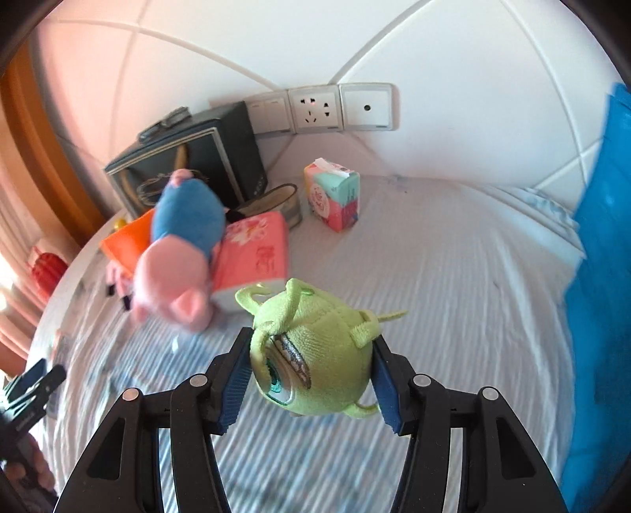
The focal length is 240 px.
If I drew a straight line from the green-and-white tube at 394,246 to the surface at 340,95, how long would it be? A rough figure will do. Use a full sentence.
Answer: I don't see the green-and-white tube anywhere in the frame.
what depth is the surface at 387,184 at
A rough figure will do. Use a full sentence.
Answer: The camera is separated from the surface at 387,184 by 39cm.
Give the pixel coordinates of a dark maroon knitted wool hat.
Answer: I don't see any dark maroon knitted wool hat in this image.
Does this frame include the green one-eyed plush?
Answer: Yep
